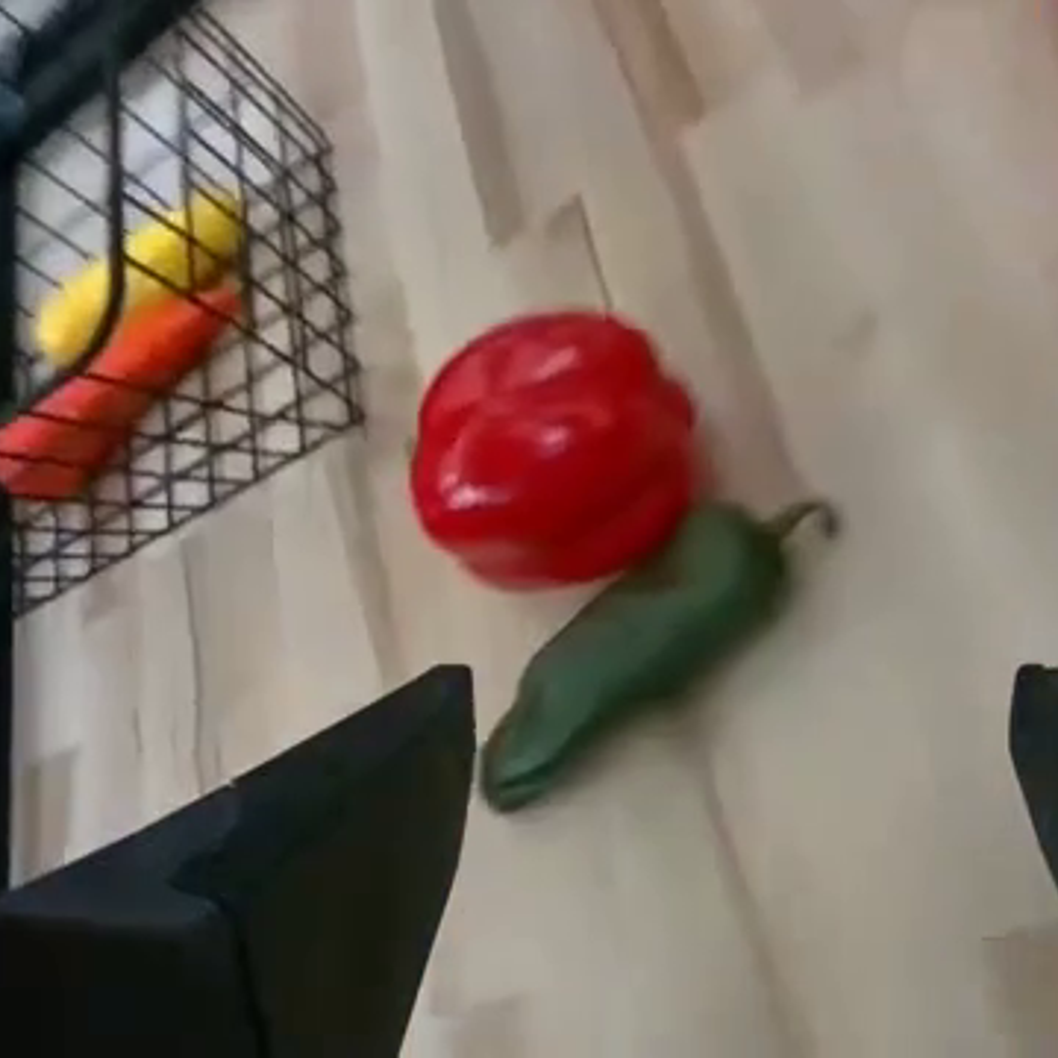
is the red pepper at pixel (551, 459) over 40 mm wide
(yes/no)
Answer: yes
Please report the distance between the lens and the red pepper at pixel (551, 459). Give it in millimeters. Tell me briefly.
Answer: Depth: 258 mm.
